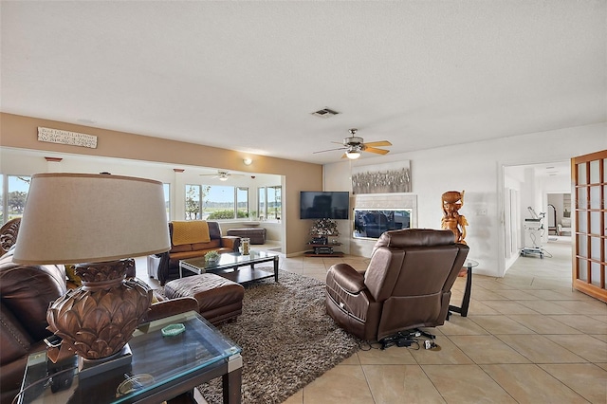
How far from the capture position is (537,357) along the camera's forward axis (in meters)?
2.17

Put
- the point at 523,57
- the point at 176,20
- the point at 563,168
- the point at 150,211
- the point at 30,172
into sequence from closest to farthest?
1. the point at 150,211
2. the point at 176,20
3. the point at 523,57
4. the point at 30,172
5. the point at 563,168

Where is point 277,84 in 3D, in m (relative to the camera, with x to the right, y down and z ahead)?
(-0.25, -1.13, 2.51)

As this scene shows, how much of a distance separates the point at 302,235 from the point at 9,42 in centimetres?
576

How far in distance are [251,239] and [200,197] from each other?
7.18 ft

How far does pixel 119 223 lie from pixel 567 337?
3776 millimetres

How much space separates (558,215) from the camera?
11156mm

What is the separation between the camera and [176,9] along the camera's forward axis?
61.1 inches

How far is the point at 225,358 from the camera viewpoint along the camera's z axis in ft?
4.00

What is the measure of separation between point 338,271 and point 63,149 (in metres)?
4.03

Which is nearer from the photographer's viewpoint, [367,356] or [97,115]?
[367,356]

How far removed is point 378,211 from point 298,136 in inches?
118

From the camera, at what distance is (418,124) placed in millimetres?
3764

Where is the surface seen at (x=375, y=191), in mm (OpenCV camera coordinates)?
(1712, -261, 6207)

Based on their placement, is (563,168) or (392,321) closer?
(392,321)

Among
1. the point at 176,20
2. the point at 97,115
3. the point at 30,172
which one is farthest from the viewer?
the point at 30,172

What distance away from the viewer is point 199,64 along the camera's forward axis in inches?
85.0

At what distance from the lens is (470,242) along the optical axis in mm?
4871

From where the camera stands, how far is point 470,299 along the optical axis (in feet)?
11.5

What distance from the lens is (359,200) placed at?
21.5 ft

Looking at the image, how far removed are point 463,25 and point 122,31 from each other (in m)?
2.27

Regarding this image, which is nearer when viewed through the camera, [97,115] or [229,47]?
[229,47]

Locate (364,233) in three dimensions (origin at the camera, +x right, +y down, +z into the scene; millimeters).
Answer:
(1527, 793, 6477)
